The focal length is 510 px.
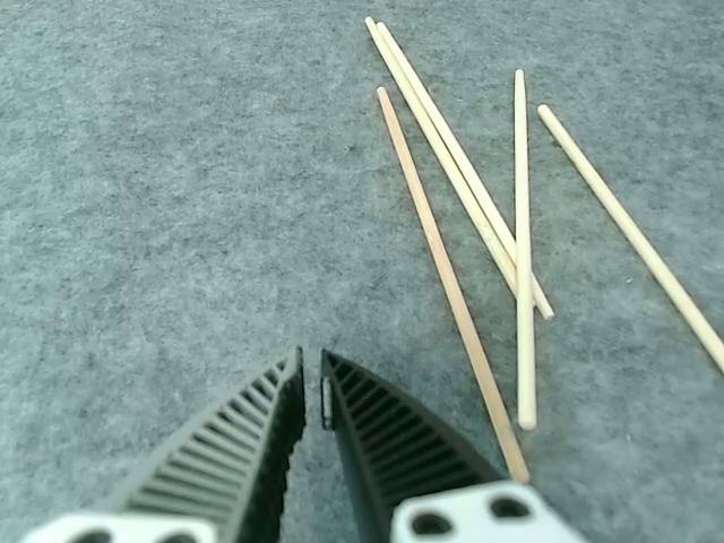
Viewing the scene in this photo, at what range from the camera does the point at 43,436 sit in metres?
0.17

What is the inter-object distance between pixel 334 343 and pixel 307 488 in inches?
2.00

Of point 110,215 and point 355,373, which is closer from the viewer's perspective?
point 355,373

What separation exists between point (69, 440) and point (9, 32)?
24.1 centimetres

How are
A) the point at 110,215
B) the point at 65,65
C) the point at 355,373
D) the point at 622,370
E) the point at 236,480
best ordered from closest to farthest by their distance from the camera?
the point at 236,480 < the point at 355,373 < the point at 622,370 < the point at 110,215 < the point at 65,65

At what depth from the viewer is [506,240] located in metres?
0.21

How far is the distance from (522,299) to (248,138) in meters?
0.15

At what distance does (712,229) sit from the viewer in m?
0.23

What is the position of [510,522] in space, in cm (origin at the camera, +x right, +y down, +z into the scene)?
(2.2, 3.6, 7.4)

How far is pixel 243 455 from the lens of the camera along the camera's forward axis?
0.09m

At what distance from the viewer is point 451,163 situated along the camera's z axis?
0.780 ft

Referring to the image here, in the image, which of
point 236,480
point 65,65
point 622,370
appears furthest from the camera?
point 65,65

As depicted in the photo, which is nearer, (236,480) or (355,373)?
(236,480)

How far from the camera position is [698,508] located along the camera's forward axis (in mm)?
165

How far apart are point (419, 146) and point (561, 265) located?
8.6 cm

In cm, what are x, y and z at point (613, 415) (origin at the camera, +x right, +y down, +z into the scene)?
(8.9, 5.0, 18.1)

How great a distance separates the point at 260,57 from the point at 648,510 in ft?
0.88

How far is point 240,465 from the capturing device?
0.288 feet

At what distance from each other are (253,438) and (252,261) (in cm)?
12.2

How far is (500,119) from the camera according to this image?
257 millimetres

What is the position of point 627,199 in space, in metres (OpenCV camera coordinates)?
(0.121, -0.033, 0.232)

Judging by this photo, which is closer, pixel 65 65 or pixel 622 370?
pixel 622 370

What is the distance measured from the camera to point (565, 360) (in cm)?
19.1
